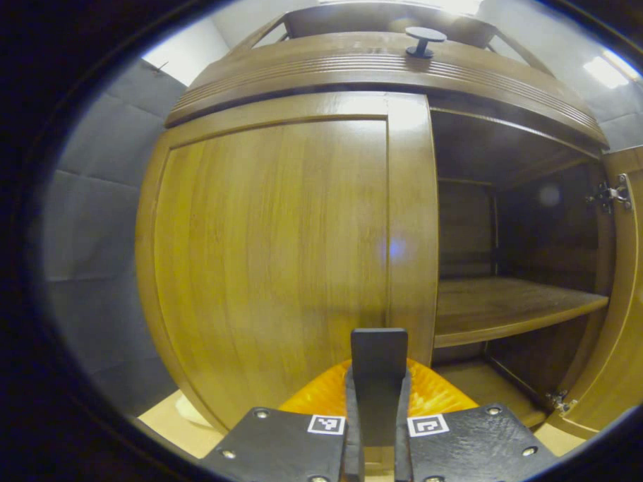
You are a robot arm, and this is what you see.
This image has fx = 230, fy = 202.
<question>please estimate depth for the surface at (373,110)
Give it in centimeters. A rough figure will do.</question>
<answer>From the viewpoint of this photo, the surface at (373,110) is 14 cm away.</answer>
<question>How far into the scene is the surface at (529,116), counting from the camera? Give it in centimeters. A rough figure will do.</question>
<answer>The camera is separated from the surface at (529,116) by 11 cm.</answer>
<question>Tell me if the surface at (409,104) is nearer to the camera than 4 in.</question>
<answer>Nope.</answer>
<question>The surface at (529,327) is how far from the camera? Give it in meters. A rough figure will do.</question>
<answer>The surface at (529,327) sits 0.12 m from the camera.</answer>
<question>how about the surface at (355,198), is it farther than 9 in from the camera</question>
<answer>Nope.</answer>
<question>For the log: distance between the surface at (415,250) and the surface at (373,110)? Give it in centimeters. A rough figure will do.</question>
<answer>Taking depth into account, the surface at (415,250) and the surface at (373,110) are 12 cm apart.</answer>
